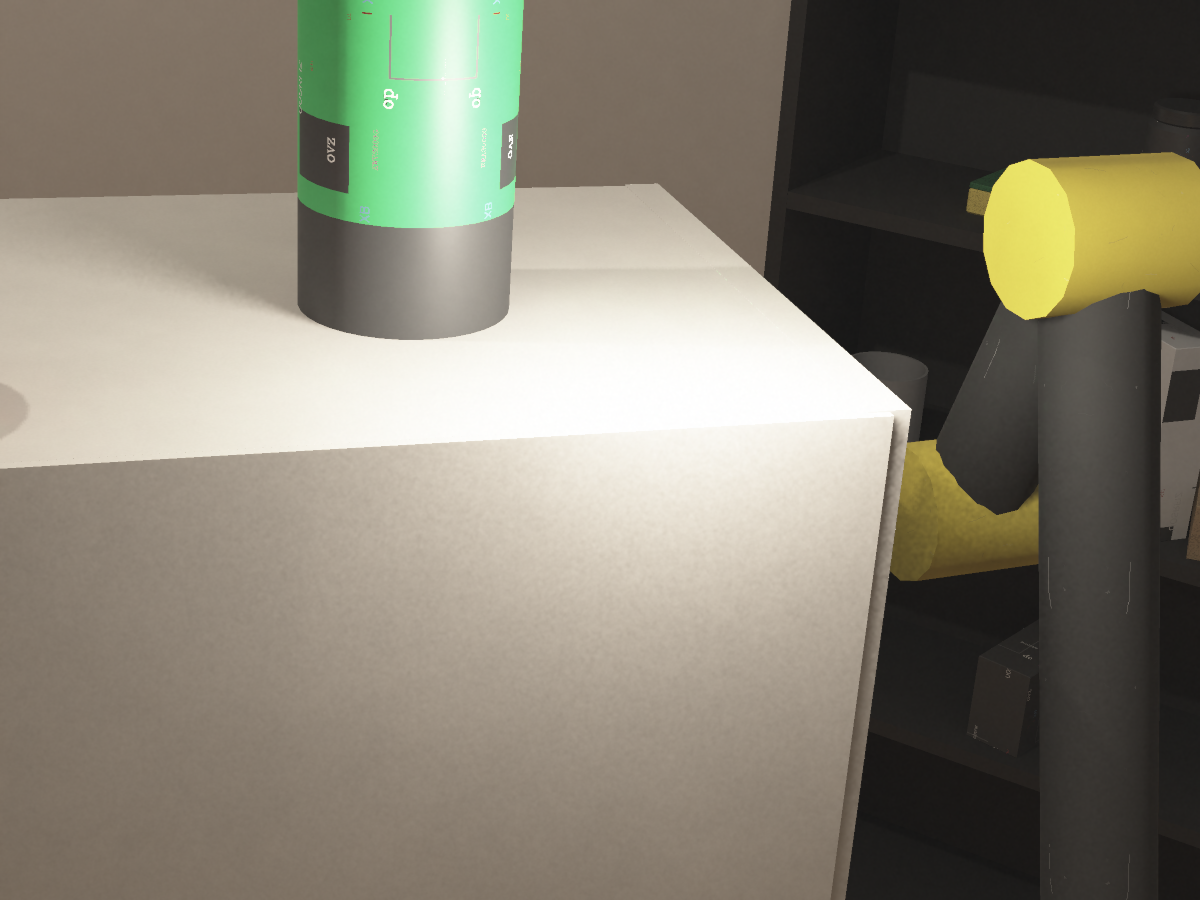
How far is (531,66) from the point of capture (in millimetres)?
3486

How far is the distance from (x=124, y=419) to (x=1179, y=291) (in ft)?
1.292

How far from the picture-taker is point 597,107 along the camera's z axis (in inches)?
139.55

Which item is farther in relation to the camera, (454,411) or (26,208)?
(26,208)

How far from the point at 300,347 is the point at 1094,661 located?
12.80 inches

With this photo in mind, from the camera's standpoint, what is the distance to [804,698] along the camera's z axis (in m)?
0.670

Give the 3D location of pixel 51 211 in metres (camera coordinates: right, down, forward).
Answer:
(-0.219, -0.095, 0.780)

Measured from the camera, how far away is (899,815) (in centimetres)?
249.7

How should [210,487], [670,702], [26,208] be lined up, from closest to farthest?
[210,487]
[670,702]
[26,208]

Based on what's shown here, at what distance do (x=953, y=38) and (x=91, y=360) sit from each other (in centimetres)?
165.7

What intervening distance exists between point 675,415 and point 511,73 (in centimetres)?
13.3

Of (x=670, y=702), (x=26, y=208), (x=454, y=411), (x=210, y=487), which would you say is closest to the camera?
(x=210, y=487)

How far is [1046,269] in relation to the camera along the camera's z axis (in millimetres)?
723

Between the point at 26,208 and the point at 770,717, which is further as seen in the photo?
the point at 26,208

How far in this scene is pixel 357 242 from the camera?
0.659 m

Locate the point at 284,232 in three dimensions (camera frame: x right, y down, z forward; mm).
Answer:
(-125, -86, 774)

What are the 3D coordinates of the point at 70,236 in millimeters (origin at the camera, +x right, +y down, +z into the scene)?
(-204, -82, 752)

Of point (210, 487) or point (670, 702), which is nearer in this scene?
point (210, 487)

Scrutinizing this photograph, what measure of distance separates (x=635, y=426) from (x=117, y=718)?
7.19 inches

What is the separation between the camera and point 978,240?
6.369 ft

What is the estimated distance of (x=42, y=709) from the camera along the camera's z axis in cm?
58.9

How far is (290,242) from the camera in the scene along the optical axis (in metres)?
0.762

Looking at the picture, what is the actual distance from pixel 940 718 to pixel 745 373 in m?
1.601
